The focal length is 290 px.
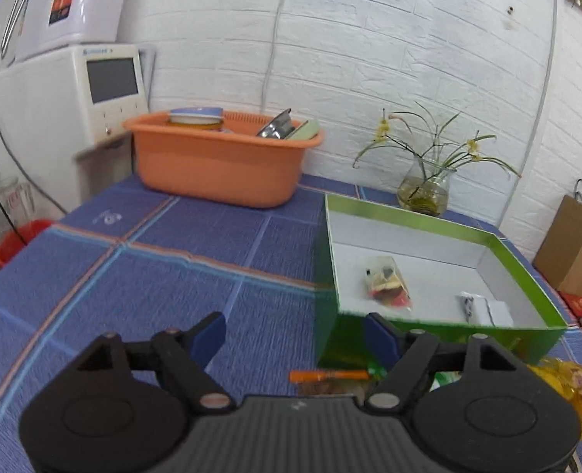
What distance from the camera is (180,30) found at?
505mm

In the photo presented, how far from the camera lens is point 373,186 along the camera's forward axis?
2.110 ft

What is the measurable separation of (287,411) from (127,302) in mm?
239

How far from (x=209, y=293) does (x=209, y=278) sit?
0.023m

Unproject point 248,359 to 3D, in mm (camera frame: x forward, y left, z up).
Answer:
(213, 35, -98)

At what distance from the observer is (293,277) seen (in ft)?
1.034

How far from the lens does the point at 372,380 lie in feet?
0.615

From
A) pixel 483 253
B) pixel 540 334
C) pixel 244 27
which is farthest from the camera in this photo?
pixel 244 27

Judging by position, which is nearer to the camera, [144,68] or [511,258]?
[511,258]

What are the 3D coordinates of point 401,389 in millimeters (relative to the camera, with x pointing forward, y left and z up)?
(61, -28, -39)

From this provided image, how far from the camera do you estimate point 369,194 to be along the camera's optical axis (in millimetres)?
608

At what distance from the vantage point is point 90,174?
50.2 cm

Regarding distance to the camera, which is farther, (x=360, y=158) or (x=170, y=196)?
(x=360, y=158)

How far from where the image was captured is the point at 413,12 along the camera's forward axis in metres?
0.433

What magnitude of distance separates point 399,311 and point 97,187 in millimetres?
641

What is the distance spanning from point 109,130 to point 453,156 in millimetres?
685

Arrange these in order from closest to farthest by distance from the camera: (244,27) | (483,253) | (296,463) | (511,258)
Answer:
1. (296,463)
2. (511,258)
3. (483,253)
4. (244,27)

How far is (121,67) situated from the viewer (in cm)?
46.6

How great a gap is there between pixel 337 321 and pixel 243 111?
0.550 metres

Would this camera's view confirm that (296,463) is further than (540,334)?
No

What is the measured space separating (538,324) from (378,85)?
1.744 ft

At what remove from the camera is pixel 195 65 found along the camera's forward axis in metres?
0.550

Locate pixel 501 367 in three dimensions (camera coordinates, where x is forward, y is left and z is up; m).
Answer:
(0.066, -0.067, -0.041)
